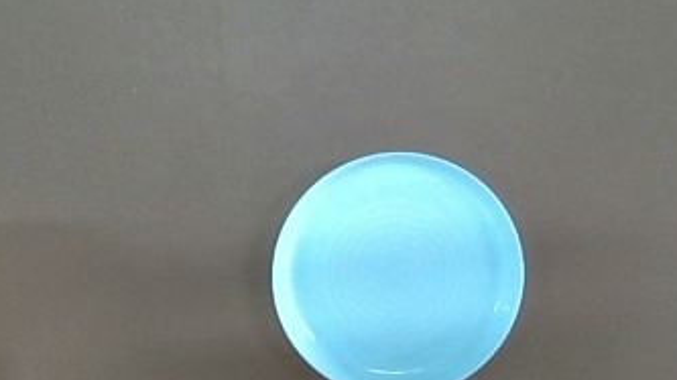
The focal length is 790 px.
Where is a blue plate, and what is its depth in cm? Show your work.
Position in the image: (399, 257)
Opposite edges: (273, 275), (523, 275)
Span in the image = 523 − 273 = 250 px
Physical span ≈ 18.3 cm
Distance = focal length × physical span / span in the image = 790 × 18.3 / 250 = 57.8 cm
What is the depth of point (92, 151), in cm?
58.0
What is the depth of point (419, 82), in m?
0.574
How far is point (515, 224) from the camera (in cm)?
58.8
